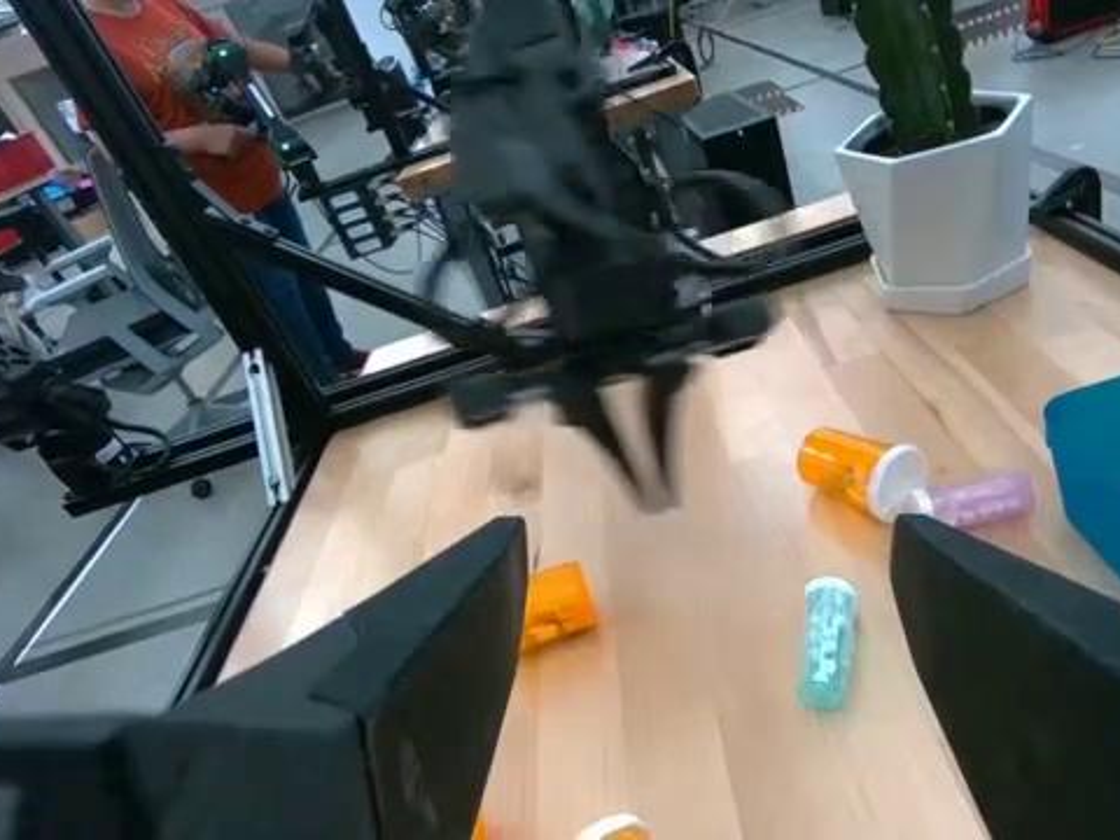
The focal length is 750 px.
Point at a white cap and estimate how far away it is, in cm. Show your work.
Position in the image: (897, 479)
Endpoints: (873, 515), (918, 450)
Size in the image = sqrt((918 - 873)^2 + (515 - 450)^2) = 79 px
True size ≈ 4.8 cm
Distance = focal length * true size / size in the image = 750 * 4.8 / 79 = 45.6 cm
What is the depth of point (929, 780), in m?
0.316
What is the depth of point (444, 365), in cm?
80.6
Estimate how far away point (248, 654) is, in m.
0.522
